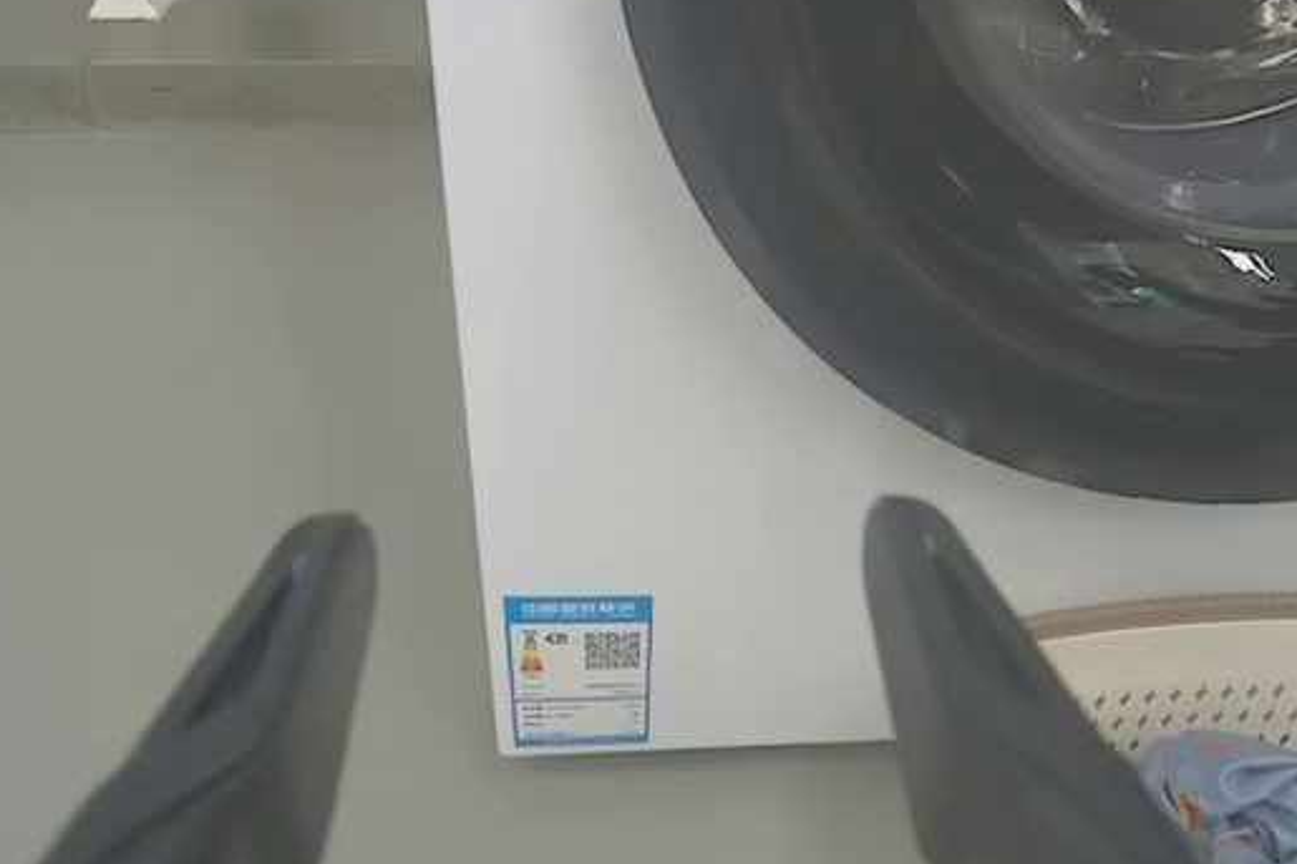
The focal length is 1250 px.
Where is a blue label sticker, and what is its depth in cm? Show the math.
Position in the image: (570, 633)
Edge pixels: (507, 671), (648, 671)
Size in pixels = 648 − 507 = 141 px
Physical size ≈ 6.1 cm
Depth = focal length × physical size ÷ size in pixels = 1250 × 6.1 ÷ 141 = 54.1 cm
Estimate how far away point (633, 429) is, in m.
0.462
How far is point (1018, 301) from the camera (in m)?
0.413
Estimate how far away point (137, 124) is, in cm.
109.8
